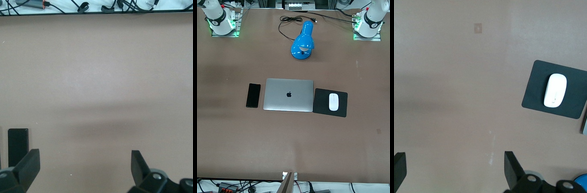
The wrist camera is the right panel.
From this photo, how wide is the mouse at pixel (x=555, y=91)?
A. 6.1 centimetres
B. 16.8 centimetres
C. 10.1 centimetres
A
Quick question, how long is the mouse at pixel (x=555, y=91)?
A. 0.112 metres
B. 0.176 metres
A
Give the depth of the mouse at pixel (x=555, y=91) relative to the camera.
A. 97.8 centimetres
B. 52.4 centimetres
B
